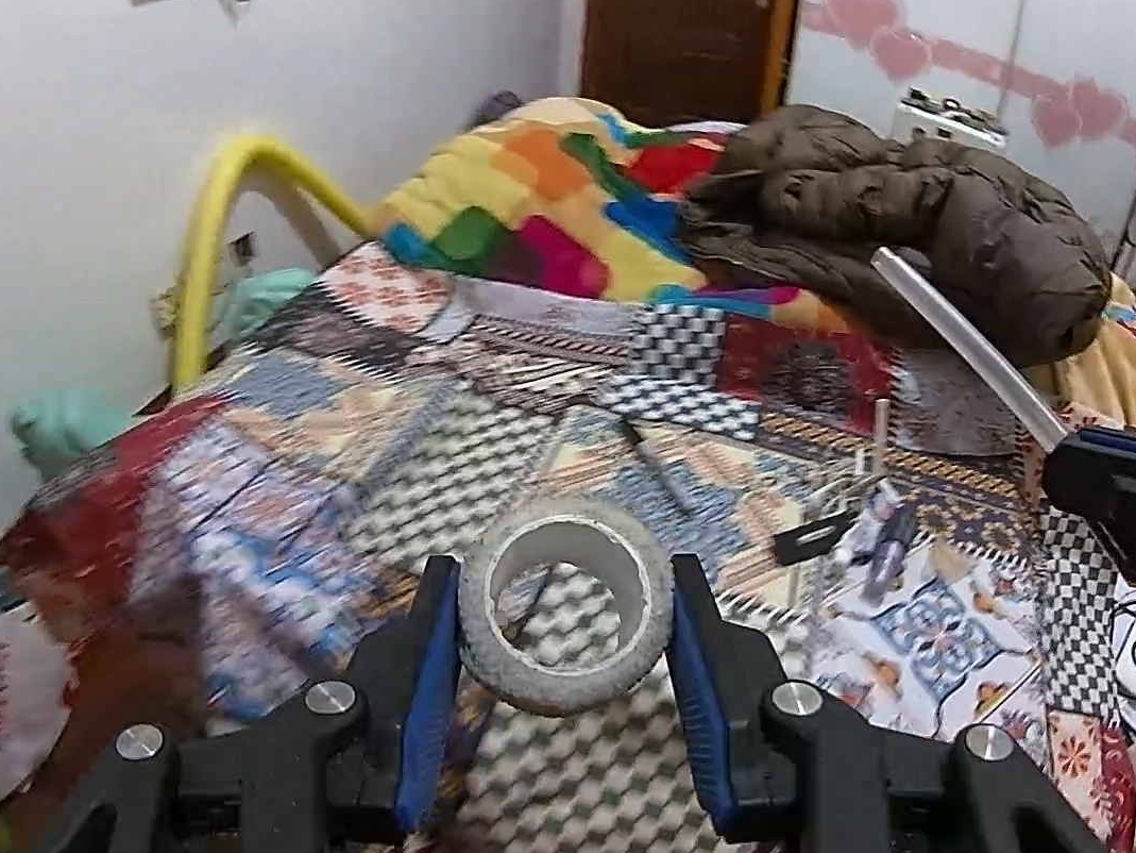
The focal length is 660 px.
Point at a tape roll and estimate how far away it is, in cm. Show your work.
Pixel: (591, 534)
Edges: (461, 614), (672, 601)
Apparent span = sqrt((672 - 461)^2 + (614 - 601)^2) = 211 px
Physical span: about 3.4 cm
Depth = focal length * physical span / apparent span = 660 * 3.4 / 211 = 10.6 cm
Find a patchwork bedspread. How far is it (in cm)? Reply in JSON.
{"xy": [266, 520], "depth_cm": 43.1}
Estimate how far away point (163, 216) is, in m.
1.07
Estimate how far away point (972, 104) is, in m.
1.75
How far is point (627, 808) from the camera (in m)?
0.37
